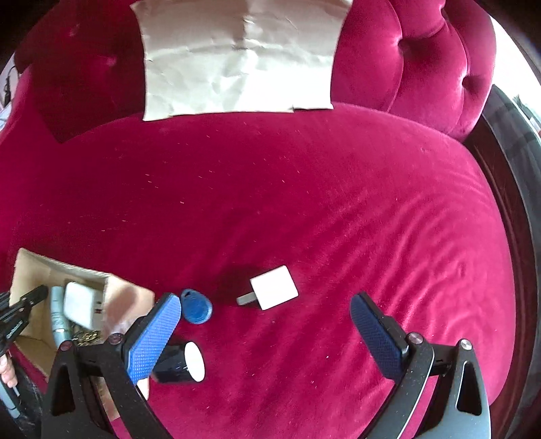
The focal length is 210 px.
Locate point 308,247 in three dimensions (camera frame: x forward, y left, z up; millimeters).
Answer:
(186, -38, -11)

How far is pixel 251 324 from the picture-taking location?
0.534 ft

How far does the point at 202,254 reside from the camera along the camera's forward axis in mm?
183

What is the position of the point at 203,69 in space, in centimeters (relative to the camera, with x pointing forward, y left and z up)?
(23.3, 9.7, 25.5)

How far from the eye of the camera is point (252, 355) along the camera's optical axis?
0.153 metres

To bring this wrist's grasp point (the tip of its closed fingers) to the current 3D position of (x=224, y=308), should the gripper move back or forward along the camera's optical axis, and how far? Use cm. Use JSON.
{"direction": "forward", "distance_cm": 3.7}

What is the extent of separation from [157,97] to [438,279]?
47.2 cm

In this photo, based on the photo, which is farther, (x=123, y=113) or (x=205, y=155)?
(x=123, y=113)

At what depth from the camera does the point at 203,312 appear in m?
0.162

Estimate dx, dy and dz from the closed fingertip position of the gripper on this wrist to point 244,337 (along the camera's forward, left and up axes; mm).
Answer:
(29, 20, -50)

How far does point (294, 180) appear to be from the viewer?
212 mm

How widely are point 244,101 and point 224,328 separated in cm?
29.3

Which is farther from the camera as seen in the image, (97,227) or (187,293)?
(97,227)

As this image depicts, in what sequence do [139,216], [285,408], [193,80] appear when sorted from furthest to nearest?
[193,80], [139,216], [285,408]

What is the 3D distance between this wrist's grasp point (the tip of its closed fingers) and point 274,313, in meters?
0.048

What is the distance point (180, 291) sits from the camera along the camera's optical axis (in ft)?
0.559

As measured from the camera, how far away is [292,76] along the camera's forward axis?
9.75 inches

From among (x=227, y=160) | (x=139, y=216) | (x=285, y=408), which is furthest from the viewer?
(x=227, y=160)

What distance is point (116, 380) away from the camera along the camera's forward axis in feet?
0.136

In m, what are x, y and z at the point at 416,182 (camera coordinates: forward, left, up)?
(0.215, -0.196, 0.068)

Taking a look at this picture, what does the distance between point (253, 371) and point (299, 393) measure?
4.5 centimetres

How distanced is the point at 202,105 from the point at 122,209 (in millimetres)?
191

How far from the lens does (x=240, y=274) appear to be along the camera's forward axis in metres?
0.178

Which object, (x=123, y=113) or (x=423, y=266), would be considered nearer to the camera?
(x=423, y=266)

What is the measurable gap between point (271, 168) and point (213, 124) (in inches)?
4.56

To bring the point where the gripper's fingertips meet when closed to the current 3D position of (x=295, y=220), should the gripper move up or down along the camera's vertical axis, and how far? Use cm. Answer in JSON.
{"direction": "up", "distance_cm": 5.0}

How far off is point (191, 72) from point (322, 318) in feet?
1.214
